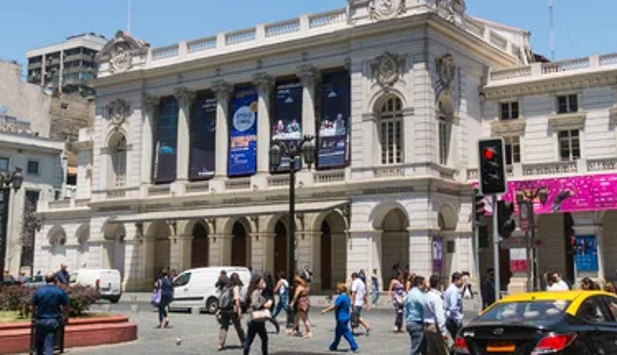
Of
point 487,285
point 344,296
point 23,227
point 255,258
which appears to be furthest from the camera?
point 23,227

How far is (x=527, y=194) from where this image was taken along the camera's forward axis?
21748mm

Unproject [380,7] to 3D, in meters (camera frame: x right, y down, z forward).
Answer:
(3.75, -8.84, 42.15)

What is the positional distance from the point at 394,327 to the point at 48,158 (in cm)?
5604

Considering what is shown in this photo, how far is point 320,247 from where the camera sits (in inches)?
1807

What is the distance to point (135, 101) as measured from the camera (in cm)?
5258

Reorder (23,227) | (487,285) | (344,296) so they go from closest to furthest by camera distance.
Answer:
1. (344,296)
2. (487,285)
3. (23,227)

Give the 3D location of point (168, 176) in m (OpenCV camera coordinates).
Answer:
(-8.62, -0.07, 50.99)

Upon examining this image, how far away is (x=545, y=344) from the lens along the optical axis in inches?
406

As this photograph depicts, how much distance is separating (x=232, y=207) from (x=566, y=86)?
1928 cm

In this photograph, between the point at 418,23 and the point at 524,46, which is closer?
the point at 418,23

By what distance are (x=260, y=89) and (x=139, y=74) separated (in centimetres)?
969

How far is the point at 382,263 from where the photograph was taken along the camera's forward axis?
44472mm

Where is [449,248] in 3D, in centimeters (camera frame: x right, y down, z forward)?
(731, 369, 4228)

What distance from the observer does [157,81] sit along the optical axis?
170 feet

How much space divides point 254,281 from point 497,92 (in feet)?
99.0

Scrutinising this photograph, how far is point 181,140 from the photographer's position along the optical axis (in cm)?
5022

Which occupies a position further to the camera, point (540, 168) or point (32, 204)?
point (32, 204)

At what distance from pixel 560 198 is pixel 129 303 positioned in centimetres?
2222

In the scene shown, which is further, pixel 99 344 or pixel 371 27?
pixel 371 27

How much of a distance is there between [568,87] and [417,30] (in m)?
8.76

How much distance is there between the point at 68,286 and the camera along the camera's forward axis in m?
21.7

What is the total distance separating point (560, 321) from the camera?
10.6m
